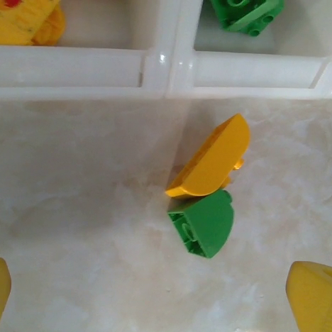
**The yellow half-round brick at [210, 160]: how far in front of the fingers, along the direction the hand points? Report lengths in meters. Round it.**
roughly 0.09m

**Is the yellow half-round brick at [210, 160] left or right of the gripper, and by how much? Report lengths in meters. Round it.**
right by 0.04m

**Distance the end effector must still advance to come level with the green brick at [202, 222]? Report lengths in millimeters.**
roughly 62mm

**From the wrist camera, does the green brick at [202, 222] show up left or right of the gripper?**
right

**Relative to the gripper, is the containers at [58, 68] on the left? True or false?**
true

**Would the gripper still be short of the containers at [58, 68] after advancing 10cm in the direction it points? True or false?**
false

